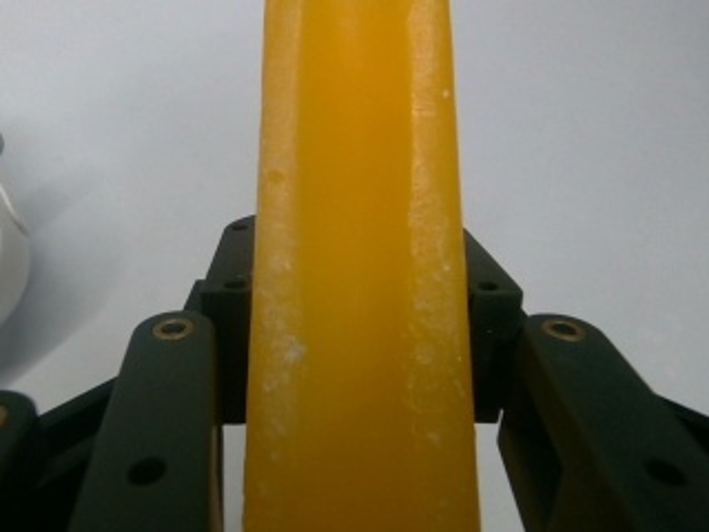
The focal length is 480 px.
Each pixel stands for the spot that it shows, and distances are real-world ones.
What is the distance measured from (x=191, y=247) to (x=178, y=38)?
0.124 metres

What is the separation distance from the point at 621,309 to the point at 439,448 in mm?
218

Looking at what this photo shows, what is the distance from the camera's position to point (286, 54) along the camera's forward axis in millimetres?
82

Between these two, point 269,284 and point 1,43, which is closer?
point 269,284

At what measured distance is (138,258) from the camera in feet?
0.704

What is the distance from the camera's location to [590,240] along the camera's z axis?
26.1 cm

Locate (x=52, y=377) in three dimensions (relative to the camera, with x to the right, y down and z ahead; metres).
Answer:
(-0.128, 0.047, 0.192)

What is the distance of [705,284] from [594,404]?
252 millimetres

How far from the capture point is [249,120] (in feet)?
0.815

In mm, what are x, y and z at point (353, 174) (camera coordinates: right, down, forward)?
(0, -15, 78)

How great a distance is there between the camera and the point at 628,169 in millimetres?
280

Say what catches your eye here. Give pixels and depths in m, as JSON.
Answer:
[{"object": "orange bar", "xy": [362, 267], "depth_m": 0.075}]

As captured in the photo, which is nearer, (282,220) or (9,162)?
(282,220)

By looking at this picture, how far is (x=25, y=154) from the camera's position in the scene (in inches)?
8.67

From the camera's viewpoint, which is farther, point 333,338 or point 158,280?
point 158,280

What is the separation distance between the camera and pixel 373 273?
2.94 inches

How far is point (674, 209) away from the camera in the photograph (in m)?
0.277

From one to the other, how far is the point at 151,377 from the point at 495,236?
216 mm
